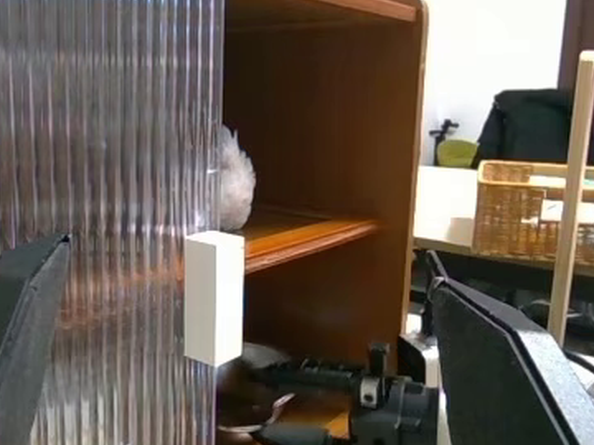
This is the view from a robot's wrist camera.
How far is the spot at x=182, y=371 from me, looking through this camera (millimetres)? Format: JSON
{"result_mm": 298}
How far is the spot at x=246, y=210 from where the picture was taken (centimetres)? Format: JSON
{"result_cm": 41.9}
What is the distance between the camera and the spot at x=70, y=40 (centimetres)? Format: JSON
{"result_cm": 22.6}
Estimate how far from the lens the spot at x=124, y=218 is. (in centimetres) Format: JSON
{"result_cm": 25.8}
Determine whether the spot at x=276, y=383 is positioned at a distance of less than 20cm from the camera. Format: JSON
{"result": false}
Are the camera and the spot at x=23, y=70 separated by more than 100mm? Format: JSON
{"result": true}
